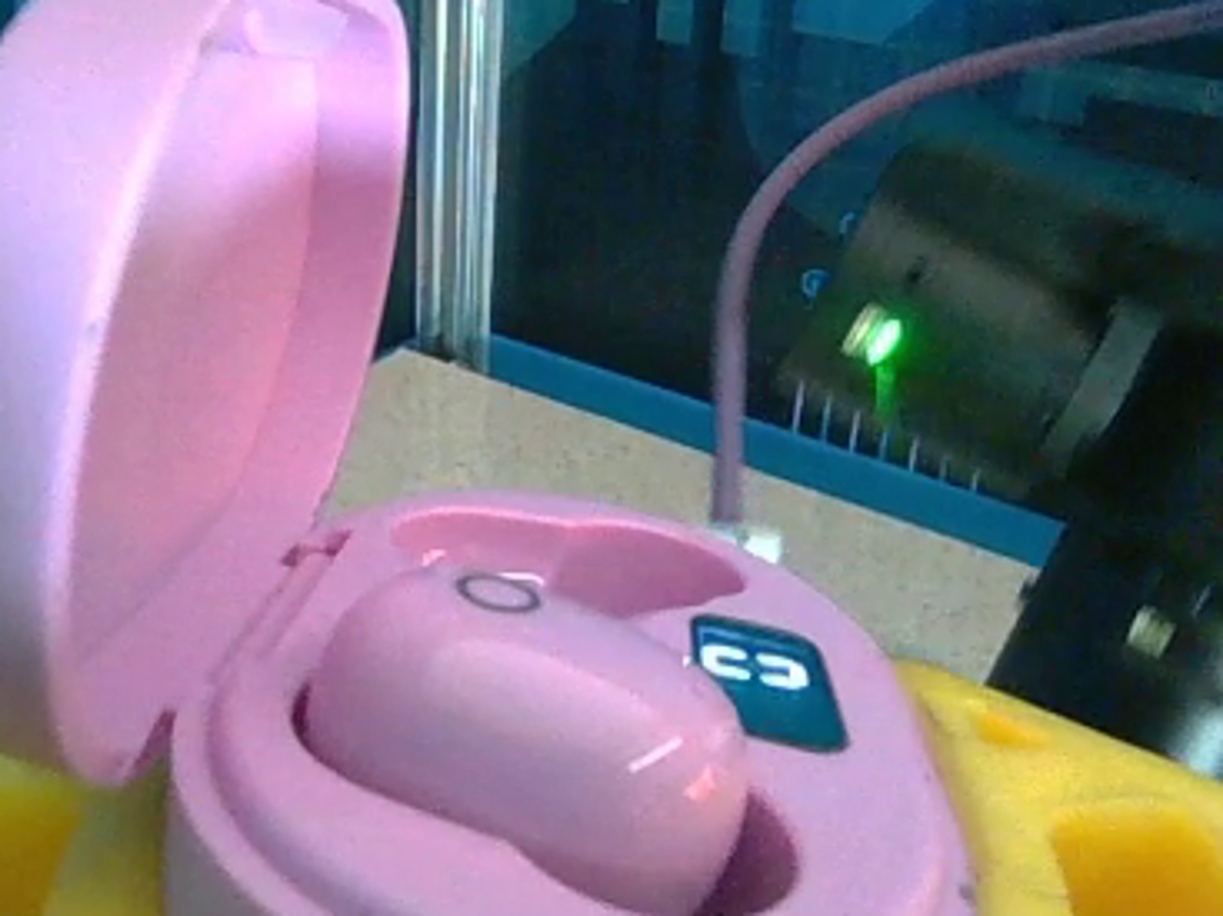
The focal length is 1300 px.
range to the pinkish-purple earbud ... 5.5 centimetres
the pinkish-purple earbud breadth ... 1.1 centimetres
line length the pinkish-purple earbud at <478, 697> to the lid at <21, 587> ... 2.0 centimetres
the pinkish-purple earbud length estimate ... 2.0 centimetres
